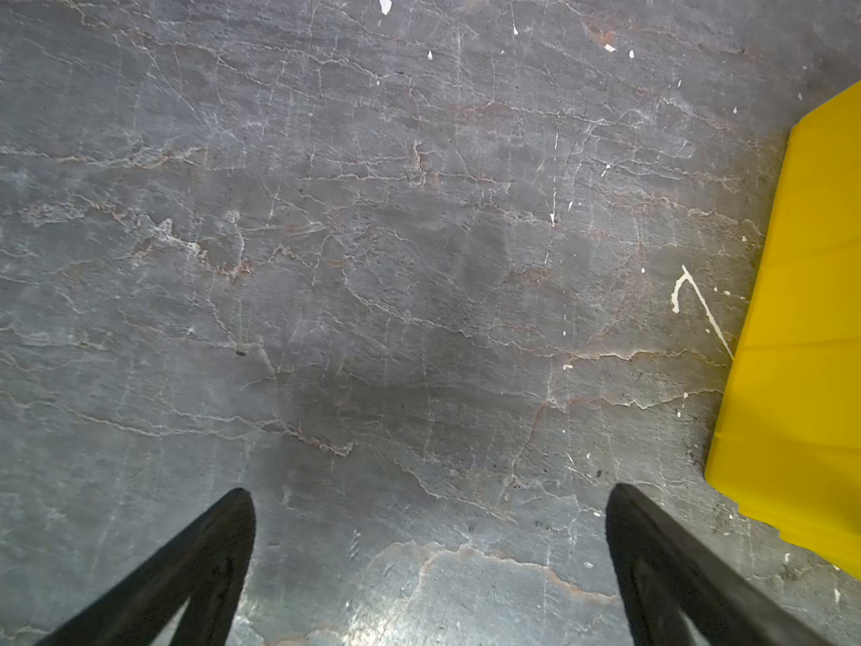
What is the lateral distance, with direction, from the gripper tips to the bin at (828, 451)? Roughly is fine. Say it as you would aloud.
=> Six inches to the right
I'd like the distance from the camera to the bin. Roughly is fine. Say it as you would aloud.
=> Five inches
